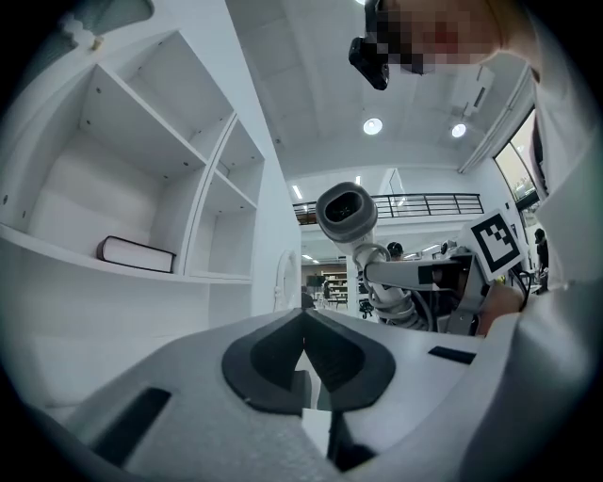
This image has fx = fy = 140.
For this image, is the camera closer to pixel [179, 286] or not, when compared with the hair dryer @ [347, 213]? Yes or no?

no

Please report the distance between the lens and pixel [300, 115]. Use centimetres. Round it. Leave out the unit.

362

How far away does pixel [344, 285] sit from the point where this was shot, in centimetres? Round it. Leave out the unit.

558

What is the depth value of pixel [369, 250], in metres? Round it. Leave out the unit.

0.17

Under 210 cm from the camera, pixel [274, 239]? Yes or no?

yes

